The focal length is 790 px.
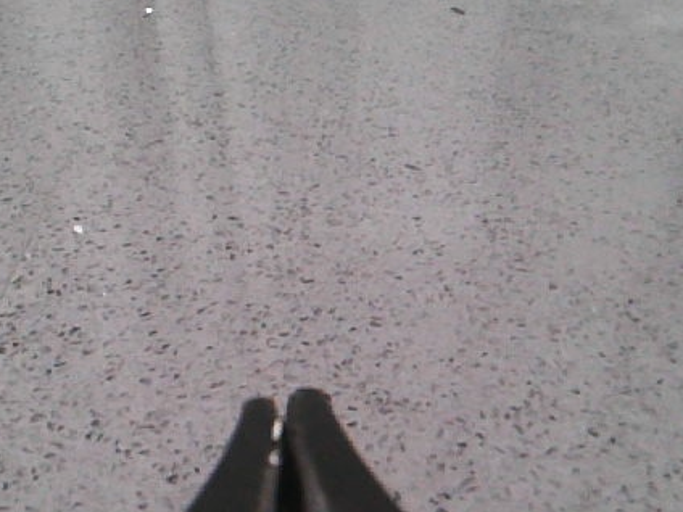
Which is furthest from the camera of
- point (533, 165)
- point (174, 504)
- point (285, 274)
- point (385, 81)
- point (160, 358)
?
point (385, 81)

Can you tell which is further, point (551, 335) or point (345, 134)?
point (345, 134)

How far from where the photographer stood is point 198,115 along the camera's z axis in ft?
1.020

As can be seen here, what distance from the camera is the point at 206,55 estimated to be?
360 mm

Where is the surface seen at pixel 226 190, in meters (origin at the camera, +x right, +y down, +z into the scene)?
(-0.039, -0.022, 0.266)

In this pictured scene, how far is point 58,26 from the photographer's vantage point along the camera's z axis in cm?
38.0

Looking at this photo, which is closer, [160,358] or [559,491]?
[559,491]

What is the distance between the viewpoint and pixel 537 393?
0.200 meters

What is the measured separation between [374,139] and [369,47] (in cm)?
9.5

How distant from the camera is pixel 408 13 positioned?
42.3 centimetres

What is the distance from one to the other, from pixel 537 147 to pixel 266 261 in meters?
0.126

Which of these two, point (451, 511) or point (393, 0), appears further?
point (393, 0)

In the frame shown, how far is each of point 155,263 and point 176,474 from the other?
7.7cm

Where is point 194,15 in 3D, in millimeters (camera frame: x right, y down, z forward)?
(-76, -124, 403)

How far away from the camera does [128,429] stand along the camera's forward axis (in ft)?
0.591

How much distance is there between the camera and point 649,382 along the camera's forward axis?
0.207 m

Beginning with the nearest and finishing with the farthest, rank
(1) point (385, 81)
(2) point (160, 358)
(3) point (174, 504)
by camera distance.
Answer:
(3) point (174, 504), (2) point (160, 358), (1) point (385, 81)

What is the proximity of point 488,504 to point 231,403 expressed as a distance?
0.062m

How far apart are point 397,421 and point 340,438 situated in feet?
0.307

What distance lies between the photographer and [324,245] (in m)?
0.244

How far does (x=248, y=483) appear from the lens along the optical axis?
0.087 metres

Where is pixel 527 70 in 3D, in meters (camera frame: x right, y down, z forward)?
(0.084, -0.084, 0.367)

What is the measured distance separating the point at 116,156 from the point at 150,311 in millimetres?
88
